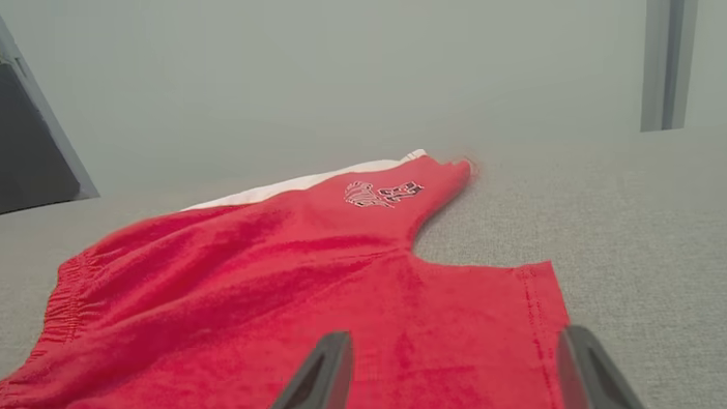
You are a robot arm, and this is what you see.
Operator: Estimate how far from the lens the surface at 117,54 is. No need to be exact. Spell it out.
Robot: Eight hundred eighty-nine millimetres
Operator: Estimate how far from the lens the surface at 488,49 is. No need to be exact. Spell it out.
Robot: Seven hundred forty-three millimetres
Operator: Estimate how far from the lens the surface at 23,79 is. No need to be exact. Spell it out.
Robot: Nine hundred forty-seven millimetres
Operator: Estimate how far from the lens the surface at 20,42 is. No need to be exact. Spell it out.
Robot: Nine hundred twenty millimetres
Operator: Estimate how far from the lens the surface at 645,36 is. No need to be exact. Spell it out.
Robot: Six hundred eighty-three millimetres
